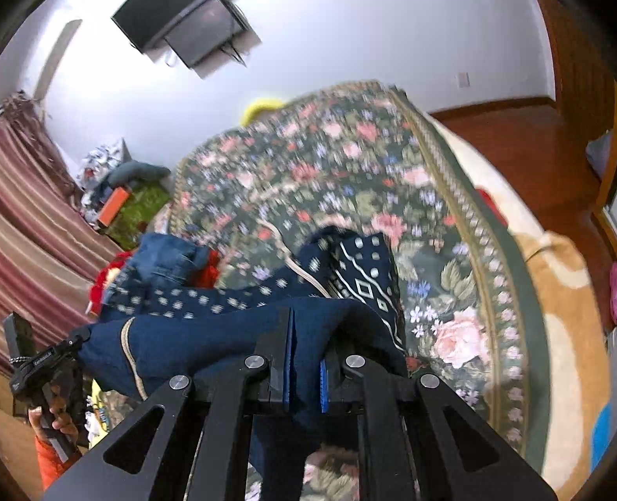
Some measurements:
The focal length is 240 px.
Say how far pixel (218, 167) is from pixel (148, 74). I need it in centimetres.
Straight line: 119.5 cm.
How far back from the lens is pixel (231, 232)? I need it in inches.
Roughly 17.8 in.
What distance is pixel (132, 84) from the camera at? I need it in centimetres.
Close to 96.7 cm.
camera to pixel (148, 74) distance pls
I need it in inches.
37.3 in from the camera.
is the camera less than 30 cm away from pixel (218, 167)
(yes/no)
No.
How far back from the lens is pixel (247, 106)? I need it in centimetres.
Looks like 124.0 cm.
